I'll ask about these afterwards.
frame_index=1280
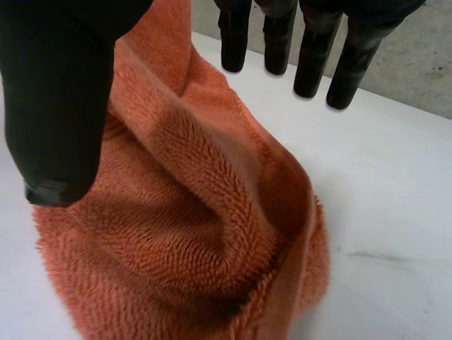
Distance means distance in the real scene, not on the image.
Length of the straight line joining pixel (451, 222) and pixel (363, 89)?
Roughly 44.5 centimetres in a straight line.
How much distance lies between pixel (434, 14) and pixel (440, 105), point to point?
They're about 16.2 centimetres apart.
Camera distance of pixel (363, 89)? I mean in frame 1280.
That's 59.7 centimetres.
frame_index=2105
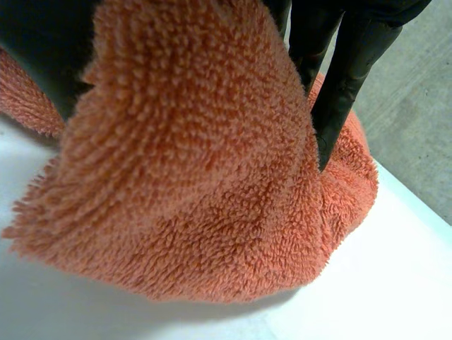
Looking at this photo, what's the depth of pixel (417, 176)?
It's 52.4 centimetres away.
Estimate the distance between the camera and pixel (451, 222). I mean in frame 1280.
22.3 centimetres.
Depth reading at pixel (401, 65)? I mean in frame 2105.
I'd estimate 53.7 centimetres.
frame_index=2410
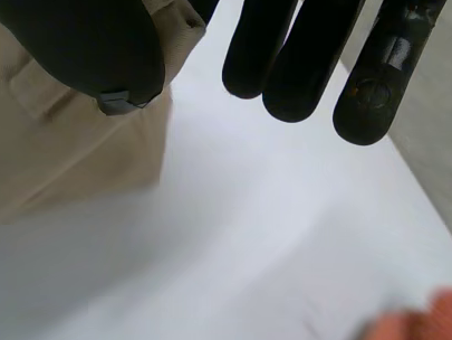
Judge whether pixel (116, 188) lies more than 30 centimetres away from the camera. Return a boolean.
False
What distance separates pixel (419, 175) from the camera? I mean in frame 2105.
The camera is 52.4 centimetres from pixel (419, 175).
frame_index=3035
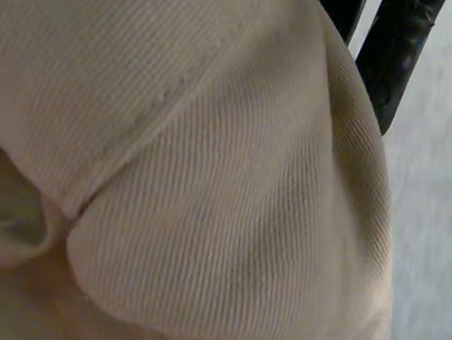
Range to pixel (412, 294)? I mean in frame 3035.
The camera is 43.8 centimetres from pixel (412, 294).
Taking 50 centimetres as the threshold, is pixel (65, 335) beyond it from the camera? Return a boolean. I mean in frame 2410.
False
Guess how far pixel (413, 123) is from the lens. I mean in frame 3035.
I'd say 47.5 centimetres.
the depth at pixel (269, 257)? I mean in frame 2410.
Roughly 32.7 centimetres.
